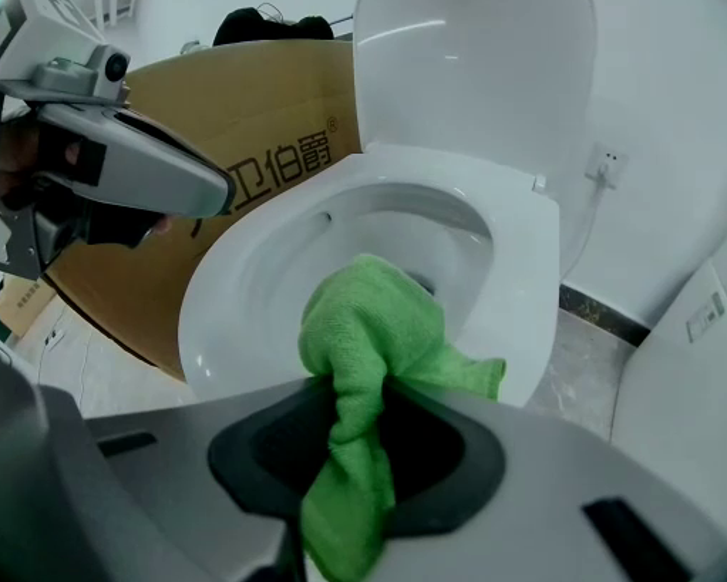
**Find the distance between the green cloth seen at x=369, y=343 and the spot at x=527, y=214.
A. 24.1 cm B. 45.8 cm C. 165.8 cm D. 87.2 cm**
A

**farther from camera: the green cloth seen at x=369, y=343 or the spot at x=279, y=114?
A. the green cloth seen at x=369, y=343 B. the spot at x=279, y=114**
B

**Depth-wise, which is further back, the spot at x=369, y=384 or the spot at x=527, y=214?
A. the spot at x=369, y=384 B. the spot at x=527, y=214**
B

